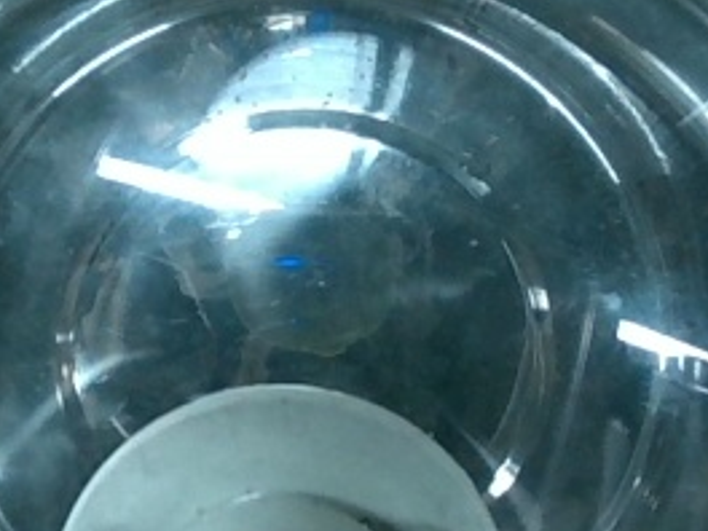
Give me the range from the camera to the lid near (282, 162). 189 mm
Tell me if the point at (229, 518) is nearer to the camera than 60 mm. no
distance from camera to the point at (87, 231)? 192 mm
